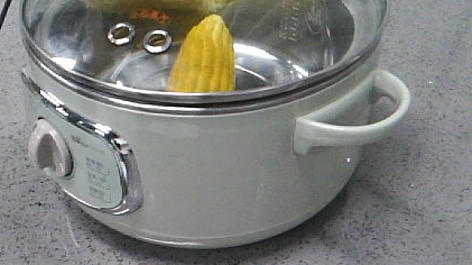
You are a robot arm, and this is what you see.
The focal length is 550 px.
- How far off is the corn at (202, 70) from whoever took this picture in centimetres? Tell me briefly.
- Looks like 39.6 centimeters.
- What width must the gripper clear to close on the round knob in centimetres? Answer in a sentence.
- I'd put it at 3.6 centimeters.
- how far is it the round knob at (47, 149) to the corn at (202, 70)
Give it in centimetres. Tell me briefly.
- ~12.5 centimeters
